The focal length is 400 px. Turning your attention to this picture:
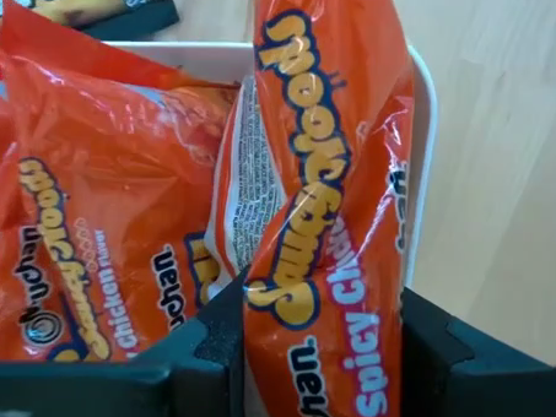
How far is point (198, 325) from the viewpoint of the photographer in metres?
0.069

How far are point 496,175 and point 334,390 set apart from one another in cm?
13.3

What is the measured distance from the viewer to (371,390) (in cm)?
6.9

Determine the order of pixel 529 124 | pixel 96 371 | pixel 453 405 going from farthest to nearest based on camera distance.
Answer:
pixel 529 124, pixel 453 405, pixel 96 371

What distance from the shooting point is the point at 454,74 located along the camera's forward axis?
0.160 meters

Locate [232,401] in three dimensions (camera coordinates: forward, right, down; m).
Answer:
(0.061, -0.007, 0.030)

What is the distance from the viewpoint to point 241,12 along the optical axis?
17.3 centimetres

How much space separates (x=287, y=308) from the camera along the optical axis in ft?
0.226

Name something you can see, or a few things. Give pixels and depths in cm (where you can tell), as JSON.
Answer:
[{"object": "upright orange packet", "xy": [329, 207], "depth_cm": 7.3}, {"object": "tray", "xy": [424, 109]}]

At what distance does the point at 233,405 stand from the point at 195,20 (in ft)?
0.545

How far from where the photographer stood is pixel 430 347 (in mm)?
64

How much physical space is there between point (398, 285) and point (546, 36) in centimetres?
13.8

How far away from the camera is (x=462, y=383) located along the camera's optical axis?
0.180 ft

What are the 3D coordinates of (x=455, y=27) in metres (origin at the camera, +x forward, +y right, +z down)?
(0.157, 0.070, -0.071)

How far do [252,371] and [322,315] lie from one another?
0.056ft

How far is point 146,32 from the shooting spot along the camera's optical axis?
0.574 ft

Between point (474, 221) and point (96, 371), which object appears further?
point (474, 221)

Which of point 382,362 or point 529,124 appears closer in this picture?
point 382,362
